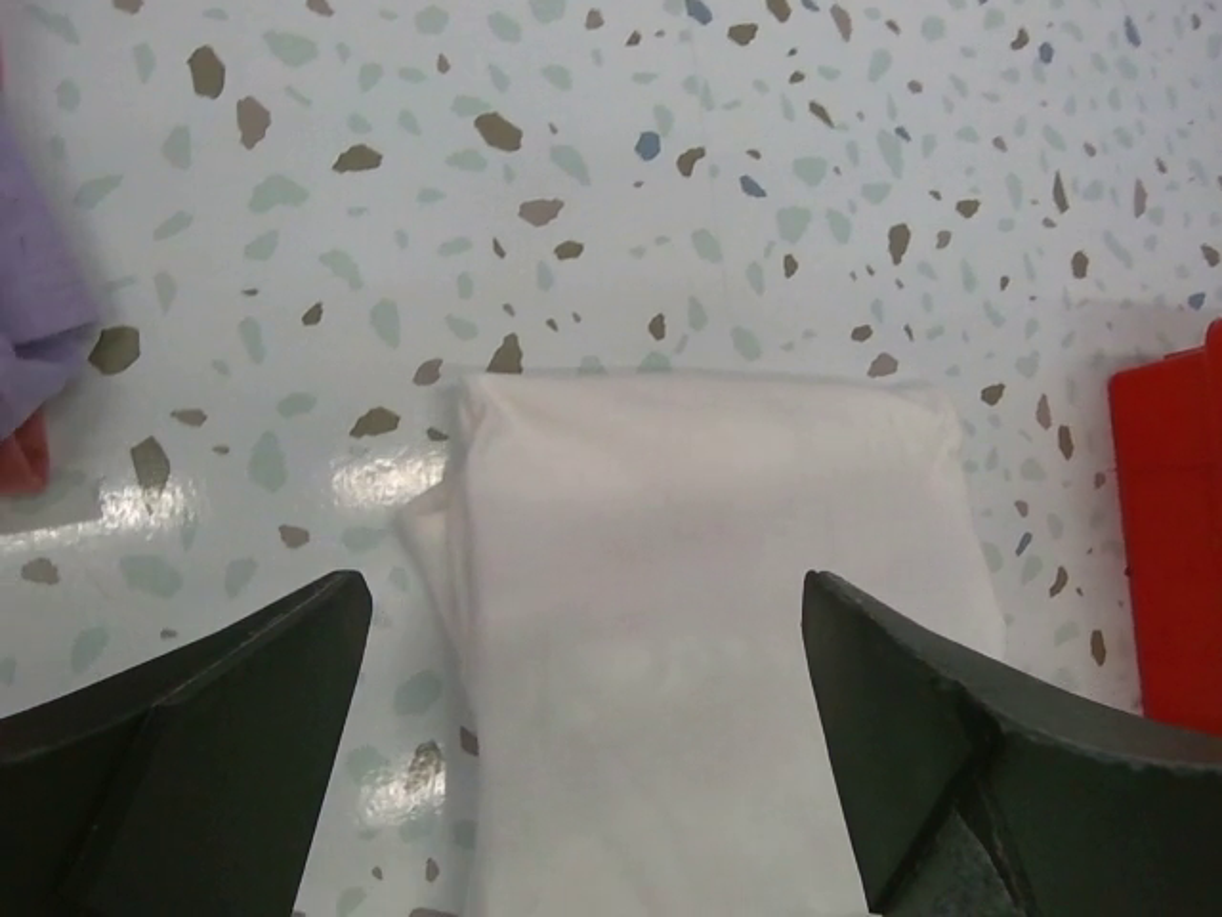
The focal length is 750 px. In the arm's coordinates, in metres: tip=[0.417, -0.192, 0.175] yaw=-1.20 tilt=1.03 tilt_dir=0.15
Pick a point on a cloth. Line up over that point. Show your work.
Cloth: at (617, 539)
Going straight down, the gripper lands at: (457, 580)
Offset right in the picture ≈ 0.068 m
Offset up in the picture ≈ 0.018 m
Picture right, in the arm's axes = (cos(yaw), sin(yaw)) = (cos(-1.20), sin(-1.20)) = (0.362, -0.932)
Picture up, in the arm's axes = (-sin(yaw), cos(yaw)) = (0.932, 0.362)
Move = offset right × picture right + offset up × picture up = 0.068 × (0.362, -0.932) + 0.018 × (0.932, 0.362) = (0.041, -0.057) m
Target = tip + move = (0.417, -0.192) + (0.041, -0.057) = (0.458, -0.249) m
Distance to move = √(0.041² + (-0.057)²) = 0.070 m
Lined up before the move (within 0.02 m)? 0.070 ≥ 0.02, so no
